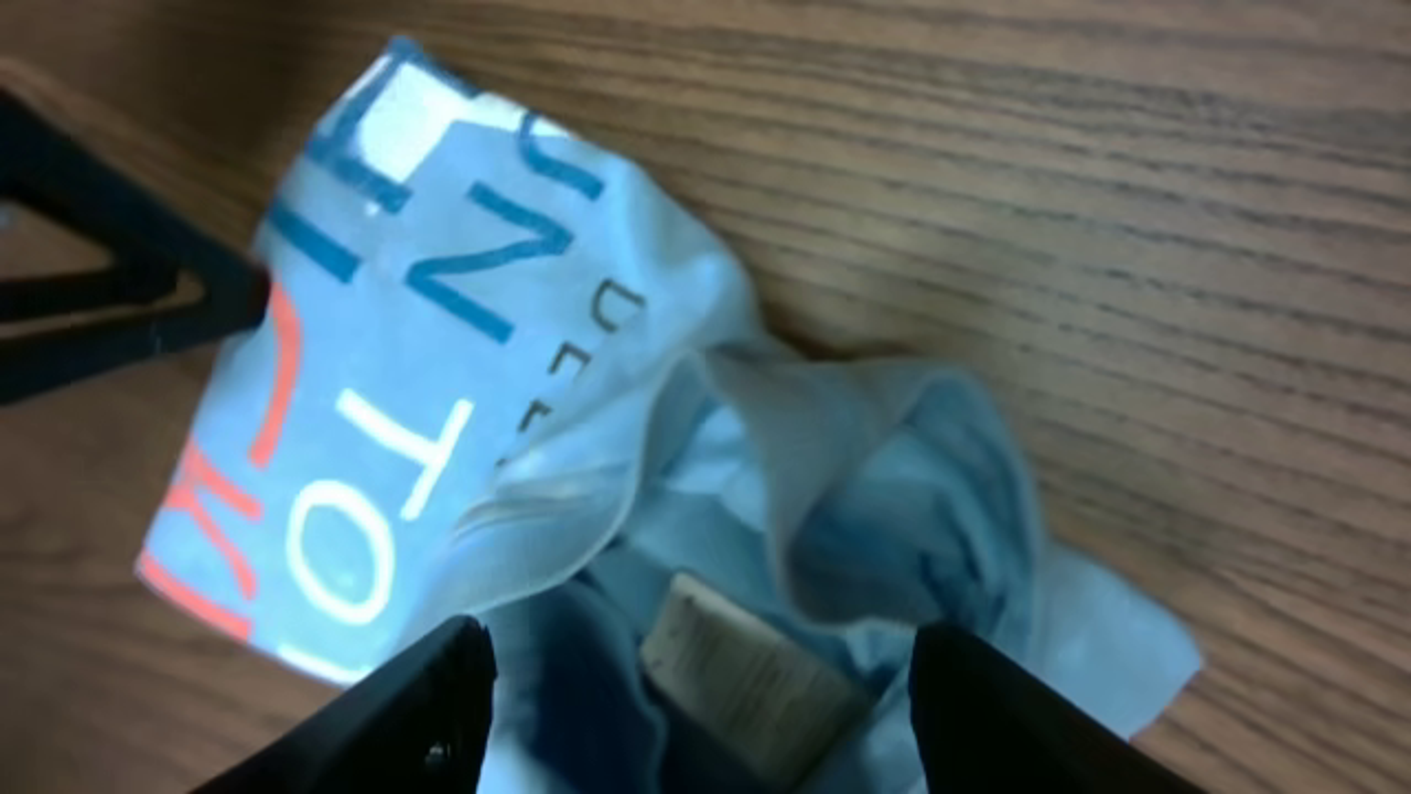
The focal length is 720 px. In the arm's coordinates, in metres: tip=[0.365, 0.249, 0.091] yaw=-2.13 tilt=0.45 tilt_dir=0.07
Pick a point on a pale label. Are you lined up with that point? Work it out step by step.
Pale label: at (739, 649)
Going straight down, the gripper lands at: (769, 549)
Offset right in the picture ≈ -0.005 m
Offset up in the picture ≈ -0.020 m
Picture right, in the arm's axes = (cos(yaw), sin(yaw)) = (cos(-2.13), sin(-2.13)) = (-0.531, -0.848)
Picture up, in the arm's axes = (-sin(yaw), cos(yaw)) = (0.848, -0.531)
Move = offset right · picture right + offset up · picture up = -0.005 · (-0.531, -0.848) + (-0.020) · (0.848, -0.531) = (-0.014, 0.015) m
New position = tip + move = (0.365, 0.249) + (-0.014, 0.015) = (0.351, 0.264) m
Distance to move = √((-0.014)² + 0.015²) = 0.021 m
Lined up (within 0.02 m)? 0.021 ≥ 0.02, so no
